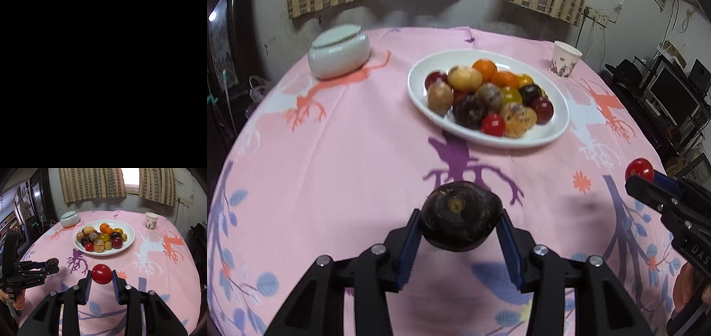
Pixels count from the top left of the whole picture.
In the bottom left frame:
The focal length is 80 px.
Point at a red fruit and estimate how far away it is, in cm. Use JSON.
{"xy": [102, 274], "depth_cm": 10.6}
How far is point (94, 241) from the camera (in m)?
0.277
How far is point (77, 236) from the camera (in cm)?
30.4
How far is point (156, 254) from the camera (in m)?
0.239
